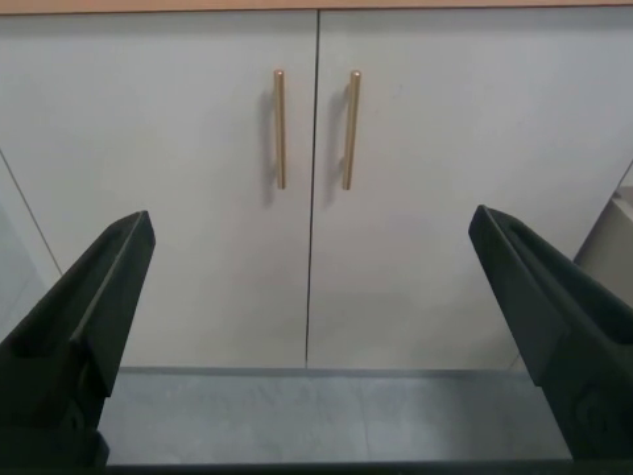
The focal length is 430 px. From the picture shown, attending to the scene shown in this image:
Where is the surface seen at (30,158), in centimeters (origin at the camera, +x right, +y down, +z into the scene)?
(-34.0, -9.4, 48.1)

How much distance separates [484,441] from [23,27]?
38.26 inches

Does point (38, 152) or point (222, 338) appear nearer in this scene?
point (38, 152)

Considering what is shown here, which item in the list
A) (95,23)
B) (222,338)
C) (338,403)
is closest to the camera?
(95,23)

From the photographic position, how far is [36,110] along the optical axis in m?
0.442

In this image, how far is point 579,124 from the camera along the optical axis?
502 mm

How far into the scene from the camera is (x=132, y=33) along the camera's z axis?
398 millimetres

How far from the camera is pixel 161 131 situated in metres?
0.470

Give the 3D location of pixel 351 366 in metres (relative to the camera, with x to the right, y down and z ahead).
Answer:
(0.064, 0.248, 0.831)

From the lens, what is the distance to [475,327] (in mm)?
761

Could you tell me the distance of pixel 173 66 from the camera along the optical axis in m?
0.422

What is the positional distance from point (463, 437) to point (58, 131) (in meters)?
0.867

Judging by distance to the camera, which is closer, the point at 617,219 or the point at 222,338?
the point at 617,219

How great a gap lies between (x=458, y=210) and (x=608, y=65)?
0.215 m

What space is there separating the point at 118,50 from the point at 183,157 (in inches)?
5.18

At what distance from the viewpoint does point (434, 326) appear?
753 mm

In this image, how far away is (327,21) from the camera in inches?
15.97

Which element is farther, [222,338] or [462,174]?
[222,338]

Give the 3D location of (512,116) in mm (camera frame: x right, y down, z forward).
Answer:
(213, -133, 489)

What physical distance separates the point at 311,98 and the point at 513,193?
0.951 feet

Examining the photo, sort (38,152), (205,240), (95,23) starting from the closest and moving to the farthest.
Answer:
(95,23), (38,152), (205,240)

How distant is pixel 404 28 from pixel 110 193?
1.270ft

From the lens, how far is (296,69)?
0.434 metres
